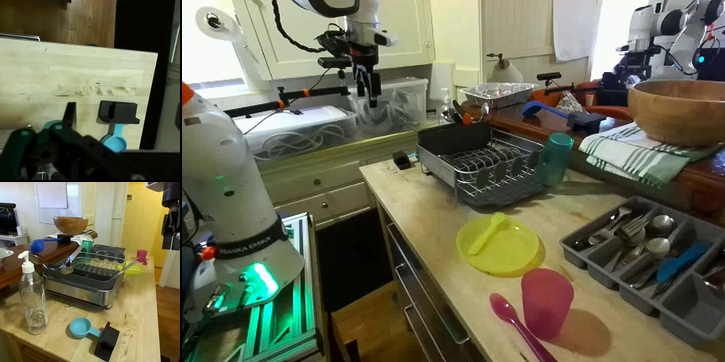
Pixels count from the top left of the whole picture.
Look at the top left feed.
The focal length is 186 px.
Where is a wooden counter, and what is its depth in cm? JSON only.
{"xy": [15, 81], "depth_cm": 40.0}
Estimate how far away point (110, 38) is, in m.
1.38
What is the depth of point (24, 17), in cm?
117.2
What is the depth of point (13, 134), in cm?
10.6
